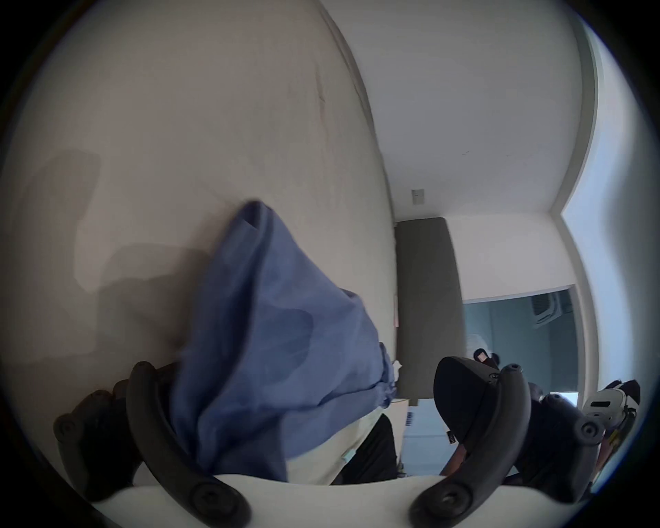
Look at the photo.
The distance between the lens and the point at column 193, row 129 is 7.8 cm.
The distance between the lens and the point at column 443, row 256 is 141.2 cm.
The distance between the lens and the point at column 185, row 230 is 8.4 cm.
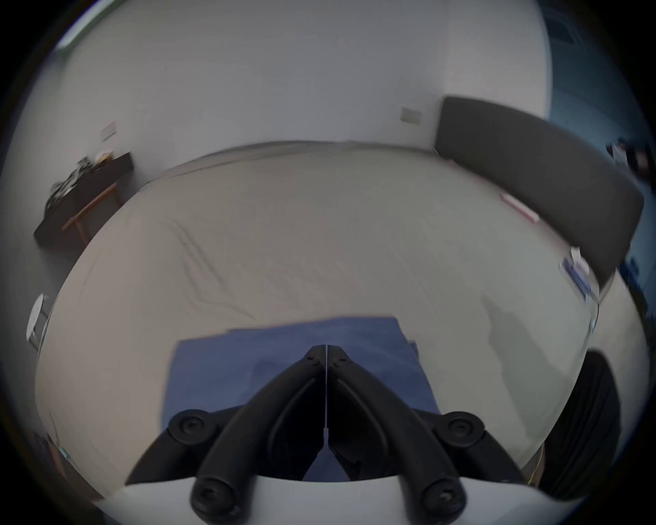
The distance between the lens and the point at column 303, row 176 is 55.4 cm.
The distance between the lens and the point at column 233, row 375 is 15.7 cm.
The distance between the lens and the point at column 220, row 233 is 33.3 cm.
